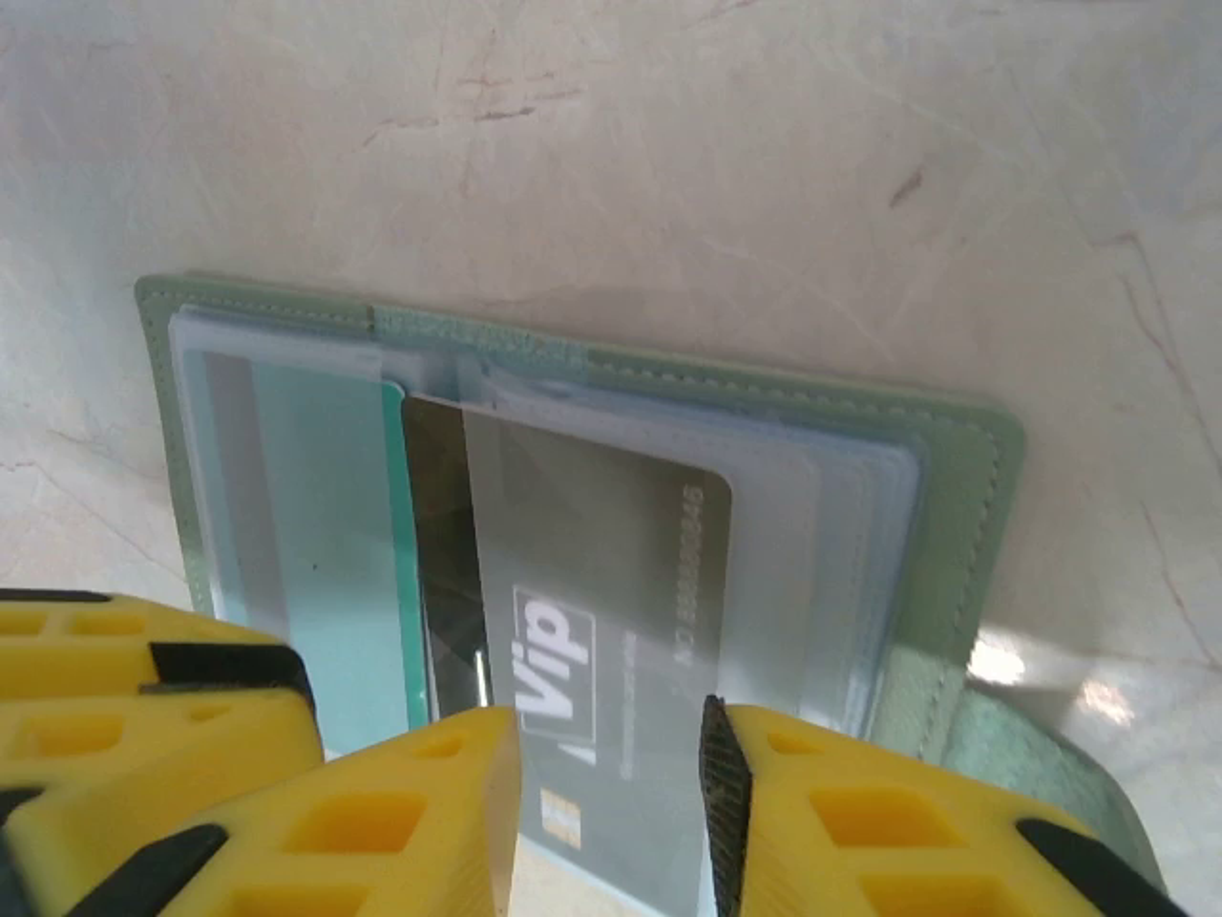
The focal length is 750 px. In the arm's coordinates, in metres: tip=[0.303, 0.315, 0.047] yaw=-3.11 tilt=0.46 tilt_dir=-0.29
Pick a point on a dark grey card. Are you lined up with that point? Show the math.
Dark grey card: at (611, 554)
Going straight down, the gripper lands at: (682, 644)
Gap right in the picture ≈ -0.012 m
Gap up in the picture ≈ 0.013 m
Picture right, in the arm's axes = (cos(yaw), sin(yaw)) = (cos(-3.11), sin(-3.11)) = (-1.000, -0.032)
Picture up, in the arm's axes = (-sin(yaw), cos(yaw)) = (0.032, -1.000)
Move = gap right × picture right + gap up × picture up = -0.012 × (-1.000, -0.032) + 0.013 × (0.032, -1.000) = (0.012, -0.013) m
Goal = tip + move = (0.303, 0.315) + (0.012, -0.013) = (0.315, 0.302) m
Distance to move = √(0.012² + (-0.013)²) = 0.018 m
Lined up (within 0.02 m)? 0.018 < 0.02, so yes
